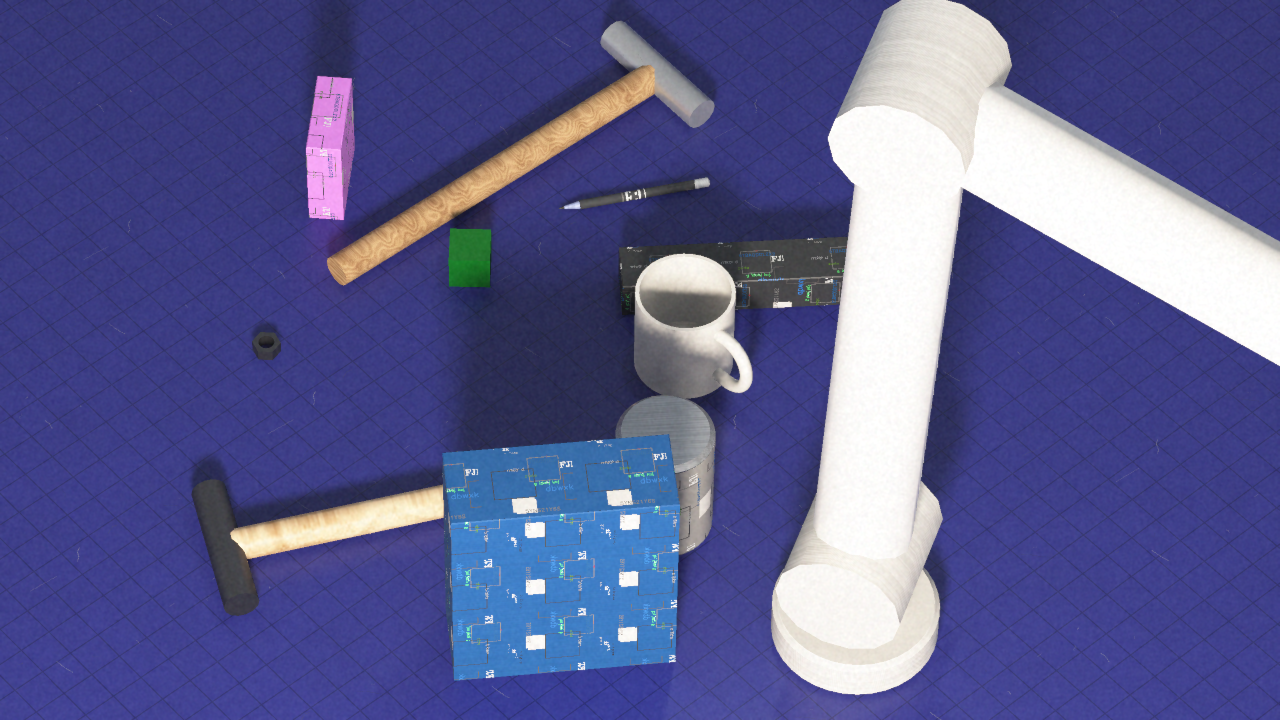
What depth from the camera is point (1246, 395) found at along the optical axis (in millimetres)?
4436

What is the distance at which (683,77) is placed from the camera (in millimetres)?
4601

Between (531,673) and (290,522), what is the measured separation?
0.219 m

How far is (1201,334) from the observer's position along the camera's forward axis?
14.677ft

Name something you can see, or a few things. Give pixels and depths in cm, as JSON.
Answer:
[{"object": "pen", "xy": [638, 194], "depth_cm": 454.7}]

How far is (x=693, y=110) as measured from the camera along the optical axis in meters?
4.580

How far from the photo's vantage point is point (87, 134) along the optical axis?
4588 millimetres

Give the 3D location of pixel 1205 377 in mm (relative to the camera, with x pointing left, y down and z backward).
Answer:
(-435, 13, -4447)

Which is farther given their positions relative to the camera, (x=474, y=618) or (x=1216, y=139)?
(x=1216, y=139)

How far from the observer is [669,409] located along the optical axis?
4.280 m

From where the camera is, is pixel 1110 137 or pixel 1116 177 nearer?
pixel 1116 177

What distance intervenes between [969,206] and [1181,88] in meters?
0.215

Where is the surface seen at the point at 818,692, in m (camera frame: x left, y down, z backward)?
(-0.131, 0.245, -4.255)

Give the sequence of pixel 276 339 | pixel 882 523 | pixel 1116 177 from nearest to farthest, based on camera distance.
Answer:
pixel 1116 177 < pixel 882 523 < pixel 276 339

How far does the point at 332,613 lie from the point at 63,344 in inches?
13.16

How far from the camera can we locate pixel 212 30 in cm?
465.9

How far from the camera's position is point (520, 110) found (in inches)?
181.48

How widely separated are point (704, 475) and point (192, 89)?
61.3 cm
